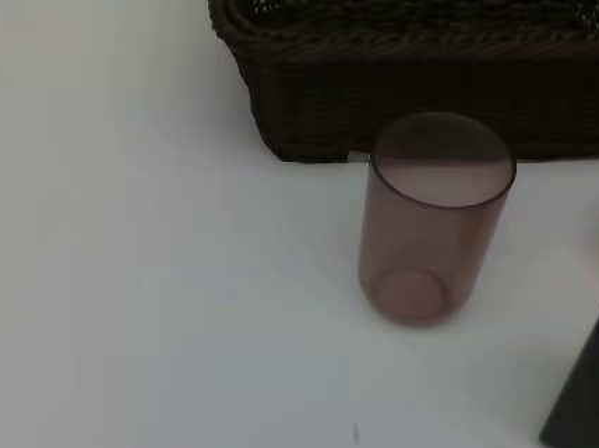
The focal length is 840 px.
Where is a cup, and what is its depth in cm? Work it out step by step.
Position in the image: (441, 172)
Endpoints: (385, 316), (462, 116)
Apparent size = √((462 − 385)² + (316 − 116)²) = 214 px
True size ≈ 11.0 cm
Distance = focal length × true size / apparent size = 840 × 11.0 / 214 = 43.2 cm
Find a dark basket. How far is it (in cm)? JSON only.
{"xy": [566, 74], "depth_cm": 46.2}
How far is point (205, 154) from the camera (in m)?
0.531
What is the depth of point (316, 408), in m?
0.426
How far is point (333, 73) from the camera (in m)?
0.456
